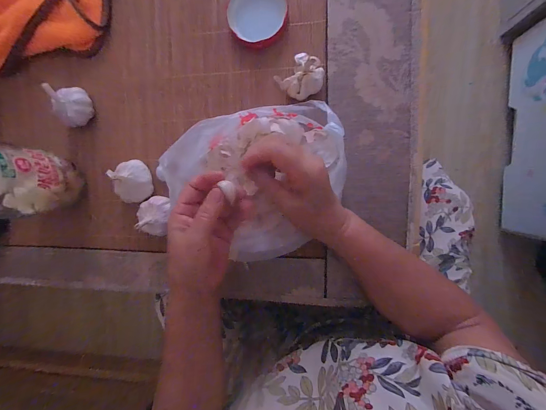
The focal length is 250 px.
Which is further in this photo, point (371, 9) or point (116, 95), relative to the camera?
point (116, 95)

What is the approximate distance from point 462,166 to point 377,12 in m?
0.662

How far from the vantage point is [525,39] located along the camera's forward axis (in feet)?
2.104

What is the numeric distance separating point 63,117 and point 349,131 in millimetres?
420

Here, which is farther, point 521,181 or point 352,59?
point 521,181

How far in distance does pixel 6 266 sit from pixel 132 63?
41.7 centimetres

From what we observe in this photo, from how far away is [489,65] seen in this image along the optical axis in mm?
723

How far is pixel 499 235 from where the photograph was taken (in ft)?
2.495

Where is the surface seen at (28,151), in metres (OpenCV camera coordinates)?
(-0.320, -0.070, 0.322)

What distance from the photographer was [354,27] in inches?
12.72

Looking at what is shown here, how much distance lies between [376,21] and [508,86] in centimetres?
66.7

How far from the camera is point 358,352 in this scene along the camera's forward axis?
298 mm

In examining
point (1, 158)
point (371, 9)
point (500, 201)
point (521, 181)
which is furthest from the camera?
point (500, 201)

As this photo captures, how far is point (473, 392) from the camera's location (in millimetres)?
206

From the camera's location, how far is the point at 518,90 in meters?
0.668

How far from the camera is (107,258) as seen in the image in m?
0.407

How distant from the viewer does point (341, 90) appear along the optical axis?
33.0 centimetres

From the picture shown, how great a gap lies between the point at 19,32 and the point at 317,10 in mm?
445

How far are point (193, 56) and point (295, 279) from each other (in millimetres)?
358

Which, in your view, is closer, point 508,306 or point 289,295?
point 289,295

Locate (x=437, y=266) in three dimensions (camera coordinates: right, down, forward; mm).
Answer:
(285, 105, 425)

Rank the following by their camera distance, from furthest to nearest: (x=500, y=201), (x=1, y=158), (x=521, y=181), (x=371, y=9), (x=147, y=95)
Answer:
1. (x=500, y=201)
2. (x=521, y=181)
3. (x=147, y=95)
4. (x=371, y=9)
5. (x=1, y=158)

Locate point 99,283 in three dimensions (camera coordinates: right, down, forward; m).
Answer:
(-0.289, 0.130, 0.409)
